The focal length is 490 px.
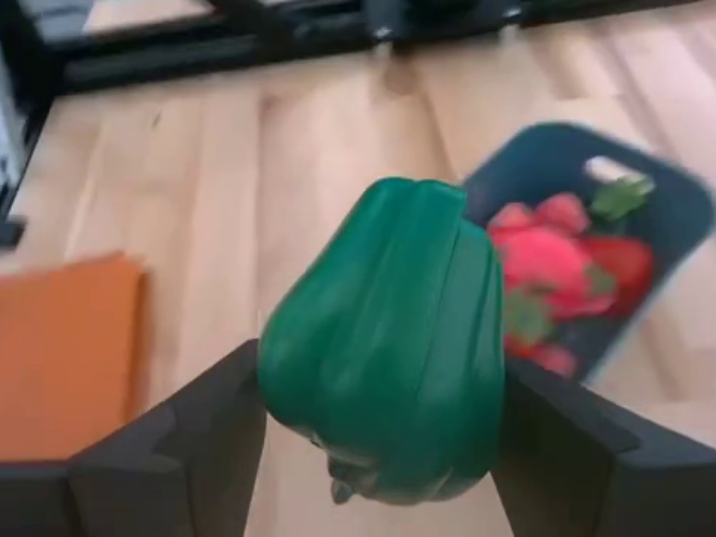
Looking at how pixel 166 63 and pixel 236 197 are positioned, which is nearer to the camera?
pixel 236 197

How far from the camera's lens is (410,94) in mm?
394

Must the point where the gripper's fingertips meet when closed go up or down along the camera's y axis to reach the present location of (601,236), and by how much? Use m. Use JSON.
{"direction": "up", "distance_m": 0.036}

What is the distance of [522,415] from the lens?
0.269 feet

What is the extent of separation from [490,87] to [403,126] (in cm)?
8.0

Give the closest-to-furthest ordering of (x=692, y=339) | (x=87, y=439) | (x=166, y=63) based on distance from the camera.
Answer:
(x=87, y=439)
(x=692, y=339)
(x=166, y=63)

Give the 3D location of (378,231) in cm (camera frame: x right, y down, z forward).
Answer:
(0.3, -0.7, 8.7)

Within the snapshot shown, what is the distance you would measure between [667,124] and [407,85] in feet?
0.620

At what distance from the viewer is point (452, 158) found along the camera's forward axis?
0.350m

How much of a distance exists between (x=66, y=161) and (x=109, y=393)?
232mm

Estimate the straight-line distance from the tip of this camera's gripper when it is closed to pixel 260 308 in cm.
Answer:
19.3

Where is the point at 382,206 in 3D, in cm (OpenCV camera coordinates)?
(0.4, -1.2, 9.1)

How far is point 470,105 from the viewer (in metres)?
0.381

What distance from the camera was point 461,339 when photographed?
0.265 ft

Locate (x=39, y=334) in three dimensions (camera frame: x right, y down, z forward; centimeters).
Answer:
(-18.8, 3.9, 27.3)

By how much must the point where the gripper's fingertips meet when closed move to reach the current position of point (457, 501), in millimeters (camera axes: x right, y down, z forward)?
(43, 89, 117)

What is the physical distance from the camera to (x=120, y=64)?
0.435m

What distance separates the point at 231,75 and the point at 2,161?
0.204 metres

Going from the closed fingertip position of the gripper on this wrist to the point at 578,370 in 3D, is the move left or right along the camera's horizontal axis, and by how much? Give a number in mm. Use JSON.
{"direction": "right", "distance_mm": 95}

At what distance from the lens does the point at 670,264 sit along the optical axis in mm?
248

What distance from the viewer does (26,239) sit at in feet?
1.114

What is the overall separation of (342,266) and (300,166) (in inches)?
11.27

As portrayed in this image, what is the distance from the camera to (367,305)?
0.080m

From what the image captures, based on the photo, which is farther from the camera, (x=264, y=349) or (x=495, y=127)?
(x=495, y=127)

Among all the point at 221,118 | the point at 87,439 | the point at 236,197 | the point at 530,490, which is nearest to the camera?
the point at 530,490

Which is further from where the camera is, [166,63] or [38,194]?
[166,63]

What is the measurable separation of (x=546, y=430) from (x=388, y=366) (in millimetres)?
26
